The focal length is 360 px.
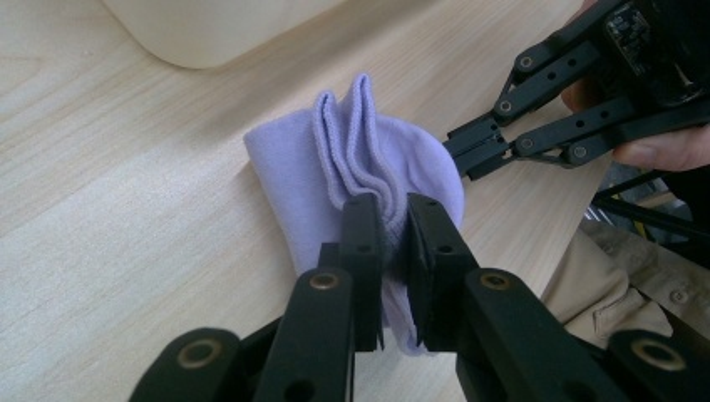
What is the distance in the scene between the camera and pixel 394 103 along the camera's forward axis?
0.655 ft

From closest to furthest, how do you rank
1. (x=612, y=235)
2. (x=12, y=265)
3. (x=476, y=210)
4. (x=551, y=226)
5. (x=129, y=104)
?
(x=12, y=265) < (x=129, y=104) < (x=476, y=210) < (x=551, y=226) < (x=612, y=235)

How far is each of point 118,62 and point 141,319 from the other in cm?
10.2

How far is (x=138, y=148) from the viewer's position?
0.14m

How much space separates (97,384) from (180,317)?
31 mm

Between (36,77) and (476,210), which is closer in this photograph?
(36,77)

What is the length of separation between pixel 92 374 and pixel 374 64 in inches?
7.24

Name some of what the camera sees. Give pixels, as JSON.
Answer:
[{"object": "sock", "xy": [335, 176]}]

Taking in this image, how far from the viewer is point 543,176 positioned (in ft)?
0.77

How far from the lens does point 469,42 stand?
9.36 inches

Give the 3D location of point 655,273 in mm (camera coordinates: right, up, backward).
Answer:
(297, -72, -356)

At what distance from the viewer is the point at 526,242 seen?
0.706 ft

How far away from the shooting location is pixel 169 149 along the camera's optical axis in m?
0.15

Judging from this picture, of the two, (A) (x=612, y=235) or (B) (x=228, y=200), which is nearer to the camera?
(B) (x=228, y=200)

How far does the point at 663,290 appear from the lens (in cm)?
34.1

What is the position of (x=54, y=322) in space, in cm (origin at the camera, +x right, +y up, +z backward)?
(-10.0, -4.0, -12.0)

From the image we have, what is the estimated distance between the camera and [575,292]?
31.1 cm

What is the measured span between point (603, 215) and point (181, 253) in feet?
4.25
